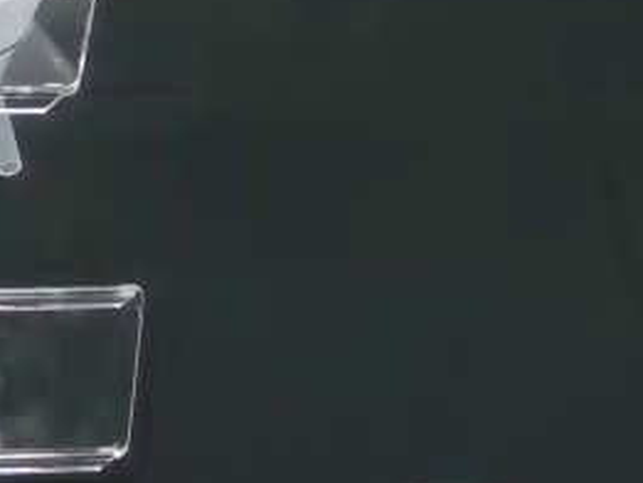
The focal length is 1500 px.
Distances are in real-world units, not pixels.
Report the point-to-point distance between the spot at column 521, row 269 and the spot at column 577, row 348.

5.3 cm.

Let me check the distance from the spot at column 402, row 134 to the spot at column 577, row 146.

8.9 cm.

Estimate how far from the lens the spot at column 402, row 134 is.

76.8 cm.

I need the actual distance from the spot at column 449, row 400 to the spot at column 417, row 464, not the on-screen one.

3.6 cm.

